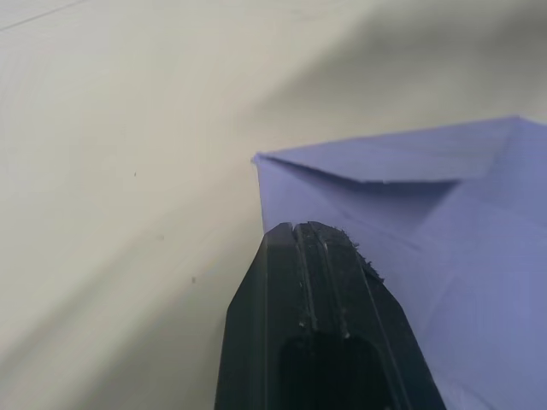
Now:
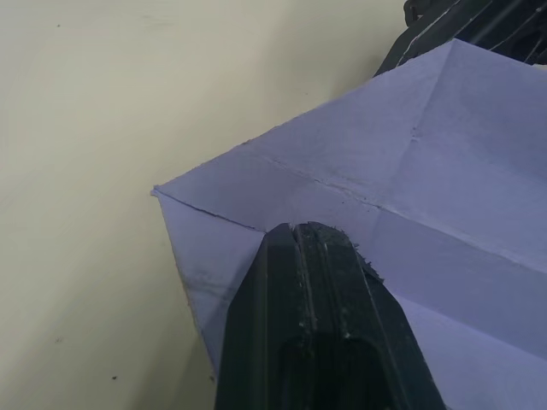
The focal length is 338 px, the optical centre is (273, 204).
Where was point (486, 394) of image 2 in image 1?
out of view
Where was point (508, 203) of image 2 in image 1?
out of view
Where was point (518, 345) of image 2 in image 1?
out of view
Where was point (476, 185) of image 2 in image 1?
out of view
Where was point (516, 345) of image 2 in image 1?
out of view
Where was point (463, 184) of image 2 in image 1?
out of view
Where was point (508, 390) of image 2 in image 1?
out of view
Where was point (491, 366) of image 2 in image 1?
out of view
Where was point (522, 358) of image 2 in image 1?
out of view
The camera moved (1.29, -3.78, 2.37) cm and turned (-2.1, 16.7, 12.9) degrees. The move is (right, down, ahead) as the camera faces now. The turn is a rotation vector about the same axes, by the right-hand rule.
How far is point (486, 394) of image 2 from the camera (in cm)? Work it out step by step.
Same point in image 1: out of view, so can't triangulate
Estimated depth ~ 8.7 cm
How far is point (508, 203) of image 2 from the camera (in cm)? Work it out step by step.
Same point in image 1: out of view, so can't triangulate
Estimated depth ~ 9.4 cm
